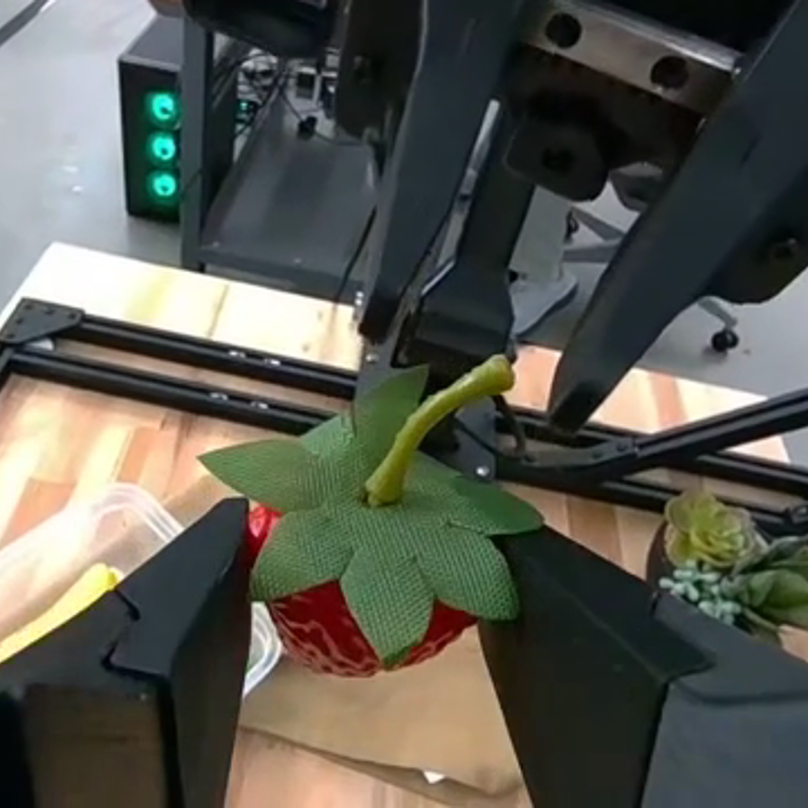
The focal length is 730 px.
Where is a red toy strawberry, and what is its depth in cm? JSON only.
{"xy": [357, 589], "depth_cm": 9.1}
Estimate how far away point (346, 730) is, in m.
0.467
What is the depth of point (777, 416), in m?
0.526
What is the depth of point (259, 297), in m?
0.745
